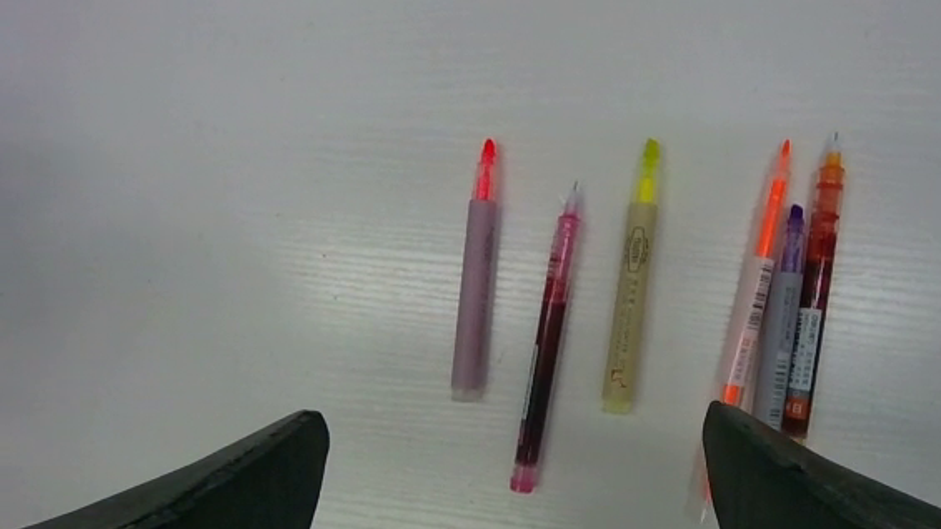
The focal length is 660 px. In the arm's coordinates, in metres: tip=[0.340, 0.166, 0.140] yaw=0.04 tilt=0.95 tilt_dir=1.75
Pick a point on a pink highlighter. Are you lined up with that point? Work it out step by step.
Pink highlighter: pixel (483, 215)
Going straight down, the gripper lands at: (579, 404)
Gap right in the picture ~ -0.036 m
Gap up in the picture ~ 0.076 m
Picture right, in the arm's axes = (cos(yaw), sin(yaw)) = (cos(0.04), sin(0.04)) = (0.999, 0.040)
Picture up, in the arm's axes = (-sin(yaw), cos(yaw)) = (-0.040, 0.999)
Move = gap right * picture right + gap up * picture up = -0.036 * (0.999, 0.040) + 0.076 * (-0.040, 0.999) = (-0.039, 0.074) m
New position = tip + move = (0.340, 0.166) + (-0.039, 0.074) = (0.301, 0.240) m
Length of the move = sqrt((-0.039)**2 + 0.074**2) = 0.084 m
Lined up (within 0.02 m)? 0.084 >= 0.02, so no
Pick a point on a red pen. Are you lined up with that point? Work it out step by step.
Red pen: pixel (560, 265)
Going straight down, the gripper lands at: (579, 404)
Gap right in the picture ~ -0.006 m
Gap up in the picture ~ 0.053 m
Picture right, in the arm's axes = (cos(yaw), sin(yaw)) = (cos(0.04), sin(0.04)) = (0.999, 0.040)
Picture up, in the arm's axes = (-sin(yaw), cos(yaw)) = (-0.040, 0.999)
Move = gap right * picture right + gap up * picture up = -0.006 * (0.999, 0.040) + 0.053 * (-0.040, 0.999) = (-0.008, 0.053) m
New position = tip + move = (0.340, 0.166) + (-0.008, 0.053) = (0.332, 0.219) m
Length of the move = sqrt((-0.008)**2 + 0.053**2) = 0.054 m
Lined up (within 0.02 m)? 0.054 >= 0.02, so no
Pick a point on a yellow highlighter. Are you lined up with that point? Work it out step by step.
Yellow highlighter: pixel (623, 358)
Going straight down, the gripper lands at: (579, 404)
Gap right in the picture ~ 0.018 m
Gap up in the picture ~ 0.017 m
Picture right, in the arm's axes = (cos(yaw), sin(yaw)) = (cos(0.04), sin(0.04)) = (0.999, 0.040)
Picture up, in the arm's axes = (-sin(yaw), cos(yaw)) = (-0.040, 0.999)
Move = gap right * picture right + gap up * picture up = 0.018 * (0.999, 0.040) + 0.017 * (-0.040, 0.999) = (0.017, 0.018) m
New position = tip + move = (0.340, 0.166) + (0.017, 0.018) = (0.357, 0.184) m
Length of the move = sqrt(0.017**2 + 0.018**2) = 0.025 m
Lined up (within 0.02 m)? 0.025 >= 0.02, so no
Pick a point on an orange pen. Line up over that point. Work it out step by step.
Orange pen: pixel (745, 325)
Going straight down, the gripper lands at: (579, 404)
Gap right in the picture ~ 0.063 m
Gap up in the picture ~ 0.029 m
Picture right, in the arm's axes = (cos(yaw), sin(yaw)) = (cos(0.04), sin(0.04)) = (0.999, 0.040)
Picture up, in the arm's axes = (-sin(yaw), cos(yaw)) = (-0.040, 0.999)
Move = gap right * picture right + gap up * picture up = 0.063 * (0.999, 0.040) + 0.029 * (-0.040, 0.999) = (0.062, 0.031) m
New position = tip + move = (0.340, 0.166) + (0.062, 0.031) = (0.402, 0.197) m
Length of the move = sqrt(0.062**2 + 0.031**2) = 0.069 m
Lined up before moving (within 0.02 m)? 0.069 >= 0.02, so no
